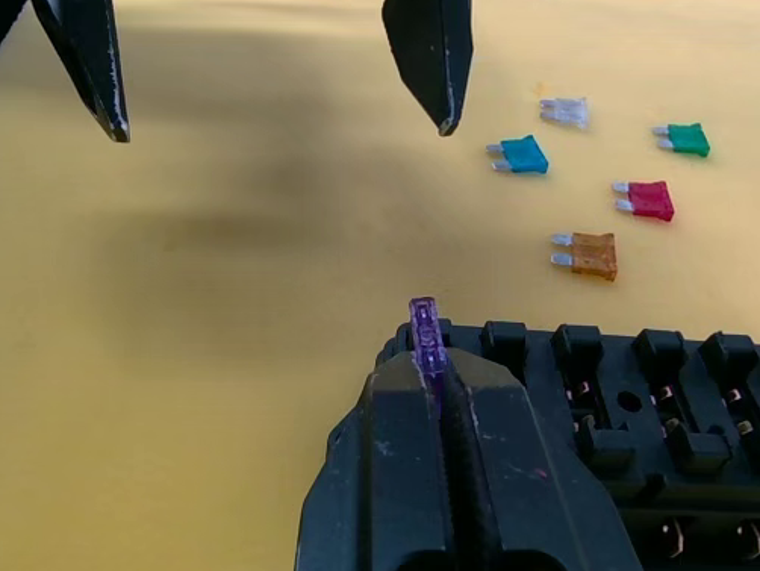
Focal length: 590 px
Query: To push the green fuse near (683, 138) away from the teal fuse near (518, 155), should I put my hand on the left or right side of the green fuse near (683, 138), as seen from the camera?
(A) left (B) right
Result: (A)
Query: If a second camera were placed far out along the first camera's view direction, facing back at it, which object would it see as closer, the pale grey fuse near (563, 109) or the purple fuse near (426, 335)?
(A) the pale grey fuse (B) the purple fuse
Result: (A)
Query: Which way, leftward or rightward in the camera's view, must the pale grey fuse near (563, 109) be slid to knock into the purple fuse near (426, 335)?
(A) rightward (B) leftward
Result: (B)
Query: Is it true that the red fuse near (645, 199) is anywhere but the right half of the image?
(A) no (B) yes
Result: (A)
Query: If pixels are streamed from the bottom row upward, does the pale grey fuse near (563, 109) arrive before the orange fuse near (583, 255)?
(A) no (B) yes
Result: (A)
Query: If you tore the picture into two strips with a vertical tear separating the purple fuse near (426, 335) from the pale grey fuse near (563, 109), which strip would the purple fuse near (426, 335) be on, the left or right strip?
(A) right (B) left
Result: (B)
